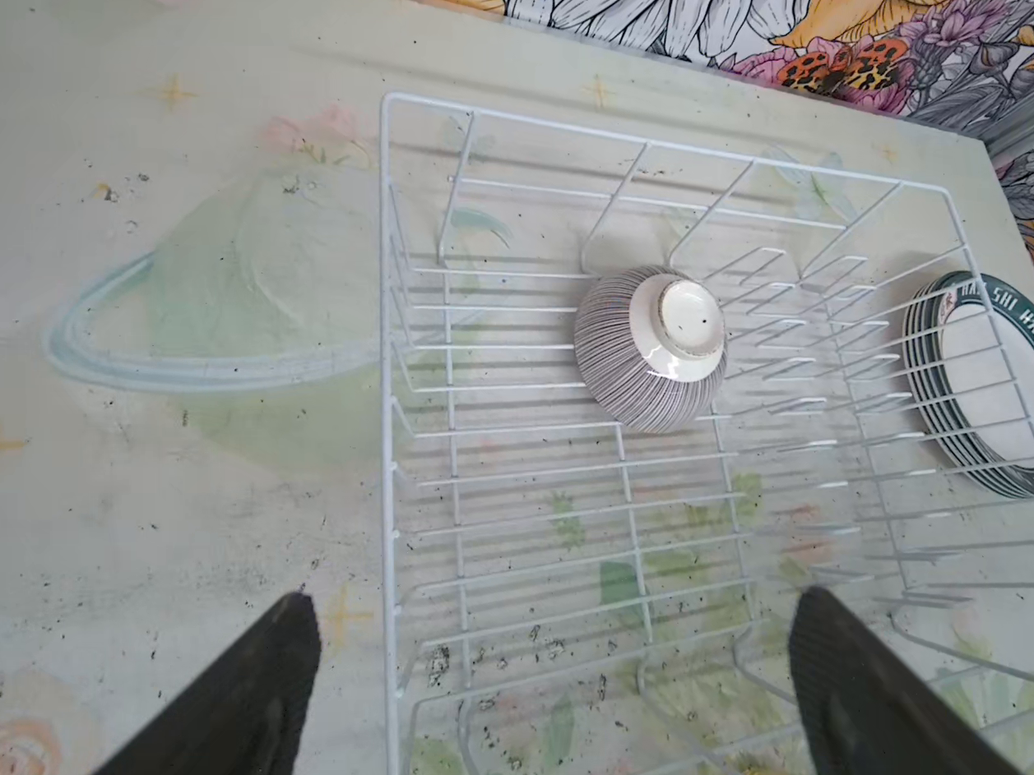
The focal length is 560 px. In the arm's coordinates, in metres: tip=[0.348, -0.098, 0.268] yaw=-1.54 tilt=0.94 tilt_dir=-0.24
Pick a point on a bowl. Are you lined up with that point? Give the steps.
Bowl: at (646, 323)
Where the gripper would land if it went straight down: (393, 598)
Offset right in the picture ≈ 0.128 m
Offset up in the picture ≈ 0.144 m
Picture right, in the arm's axes = (cos(yaw), sin(yaw)) = (cos(-1.54), sin(-1.54)) = (0.031, -1.000)
Picture up, in the arm's axes = (-sin(yaw), cos(yaw)) = (1.000, 0.031)
Move = offset right × picture right + offset up × picture up = 0.128 × (0.031, -1.000) + 0.144 × (1.000, 0.031) = (0.148, -0.124) m
Goal = tip + move = (0.348, -0.098) + (0.148, -0.124) = (0.496, -0.222) m
Length of the move = √(0.148² + (-0.124)²) = 0.193 m
Lined up (within 0.02 m)? 0.193 ≥ 0.02, so no
